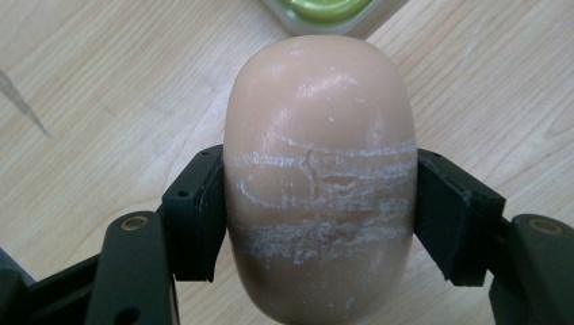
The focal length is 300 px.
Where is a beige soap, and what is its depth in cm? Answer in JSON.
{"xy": [320, 145], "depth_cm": 6.6}
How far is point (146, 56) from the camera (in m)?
0.152
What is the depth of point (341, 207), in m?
0.069
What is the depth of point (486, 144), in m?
0.148
